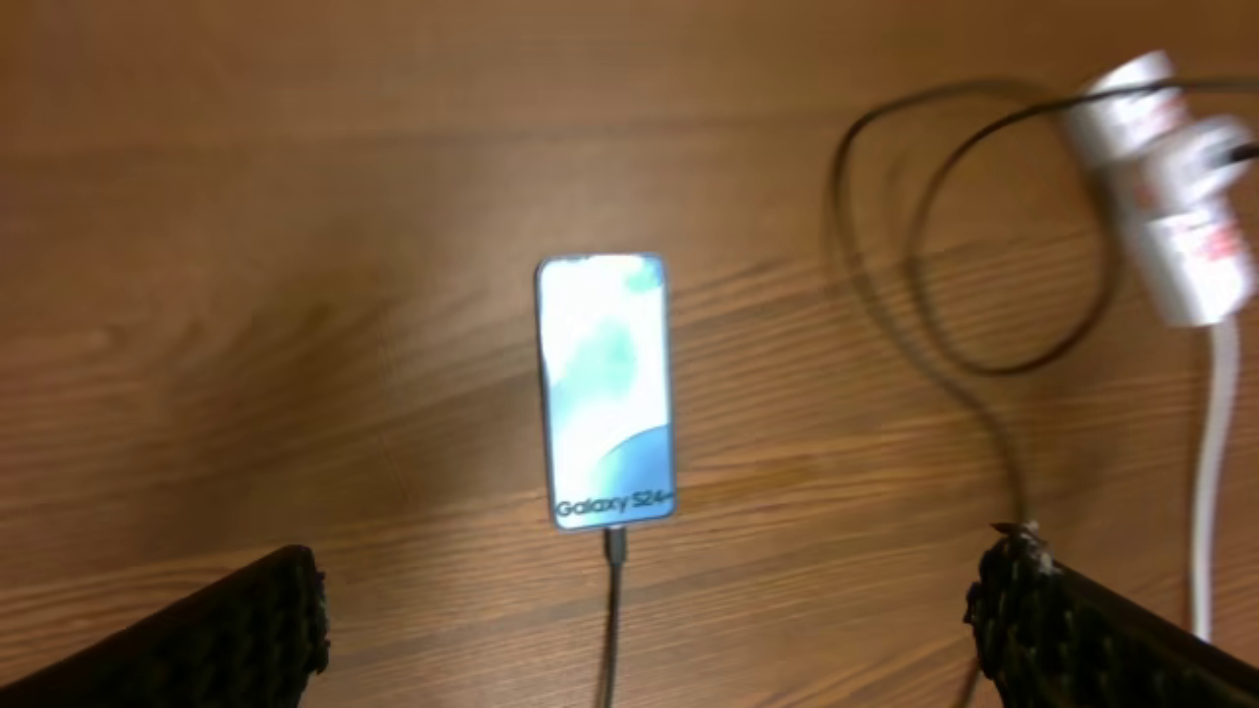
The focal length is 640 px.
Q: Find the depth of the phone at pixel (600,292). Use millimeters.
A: Approximately 374 mm.
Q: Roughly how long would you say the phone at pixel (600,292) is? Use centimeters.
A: I'd say 16.0 cm.
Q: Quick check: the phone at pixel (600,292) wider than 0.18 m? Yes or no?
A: no
